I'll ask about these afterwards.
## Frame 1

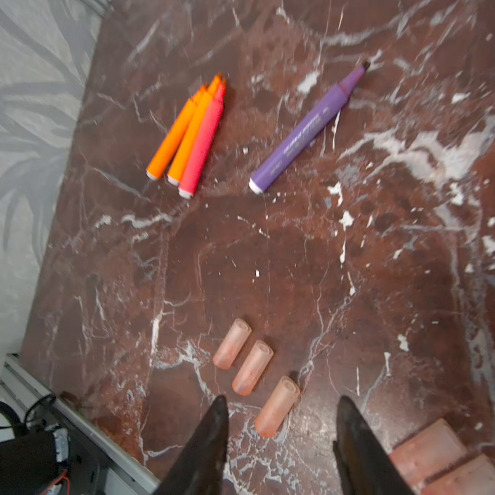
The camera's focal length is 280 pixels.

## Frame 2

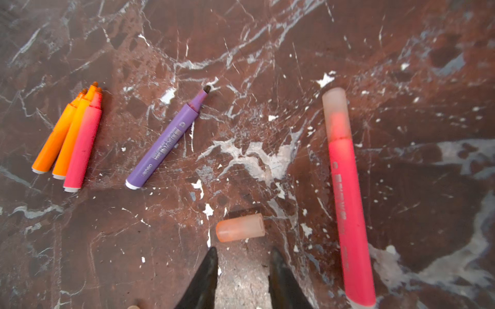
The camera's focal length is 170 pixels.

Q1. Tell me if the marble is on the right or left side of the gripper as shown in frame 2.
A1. Left

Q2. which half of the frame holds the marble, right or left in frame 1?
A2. Right

